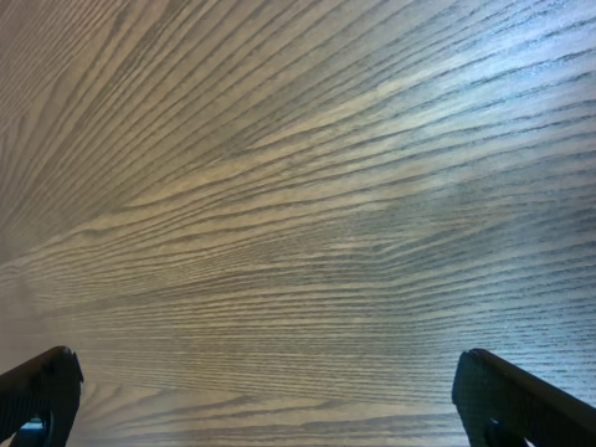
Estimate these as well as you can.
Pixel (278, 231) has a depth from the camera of 24 cm.
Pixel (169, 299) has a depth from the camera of 31 cm.
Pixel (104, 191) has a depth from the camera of 32 cm.
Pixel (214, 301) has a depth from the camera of 28 cm.
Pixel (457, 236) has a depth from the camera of 19 cm.
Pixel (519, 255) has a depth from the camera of 17 cm.
